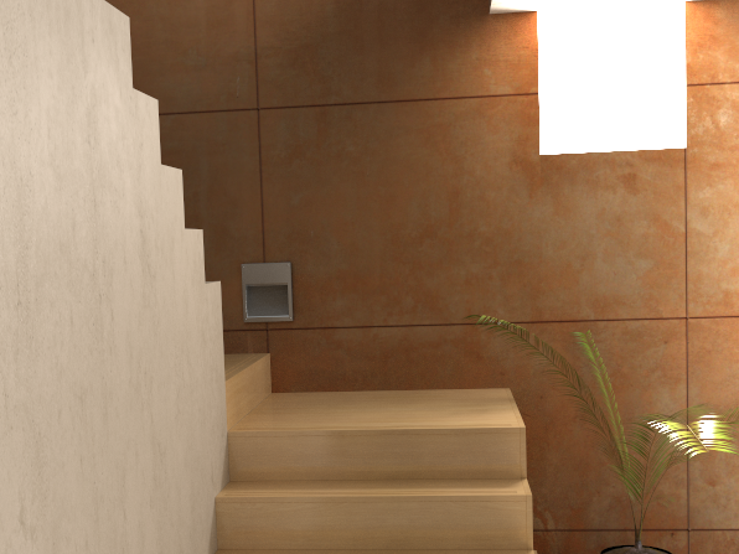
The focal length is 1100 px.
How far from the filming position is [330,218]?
484cm

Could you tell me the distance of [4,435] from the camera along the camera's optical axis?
6.34 feet

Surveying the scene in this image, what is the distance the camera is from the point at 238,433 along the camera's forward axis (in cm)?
389

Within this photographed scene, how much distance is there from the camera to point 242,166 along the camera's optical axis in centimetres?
486

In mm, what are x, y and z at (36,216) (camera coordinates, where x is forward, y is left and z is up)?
(2139, 655, 120)

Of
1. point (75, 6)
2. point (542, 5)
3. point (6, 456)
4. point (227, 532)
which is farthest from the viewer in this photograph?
point (542, 5)

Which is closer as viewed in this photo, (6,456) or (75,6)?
(6,456)

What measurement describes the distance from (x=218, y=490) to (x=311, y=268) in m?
1.40

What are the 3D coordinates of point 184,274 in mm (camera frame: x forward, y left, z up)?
(3335, 566, 8)

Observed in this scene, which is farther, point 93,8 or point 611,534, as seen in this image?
point 611,534

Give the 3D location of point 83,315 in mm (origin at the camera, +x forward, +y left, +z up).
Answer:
(2394, 631, -84)

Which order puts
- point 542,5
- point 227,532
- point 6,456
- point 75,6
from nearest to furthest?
point 6,456
point 75,6
point 227,532
point 542,5

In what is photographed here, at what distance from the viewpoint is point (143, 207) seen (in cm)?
291

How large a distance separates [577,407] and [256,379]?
133cm

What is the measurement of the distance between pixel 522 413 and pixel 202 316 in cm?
180

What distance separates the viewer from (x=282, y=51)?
15.9 feet

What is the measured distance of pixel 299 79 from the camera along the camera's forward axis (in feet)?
15.8

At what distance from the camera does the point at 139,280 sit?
2.85 metres

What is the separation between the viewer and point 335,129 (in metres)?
4.83

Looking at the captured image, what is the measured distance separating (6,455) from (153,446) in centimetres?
98

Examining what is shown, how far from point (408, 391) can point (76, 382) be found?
2637mm

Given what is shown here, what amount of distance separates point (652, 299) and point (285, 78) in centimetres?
184

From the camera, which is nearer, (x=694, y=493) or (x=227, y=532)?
(x=227, y=532)
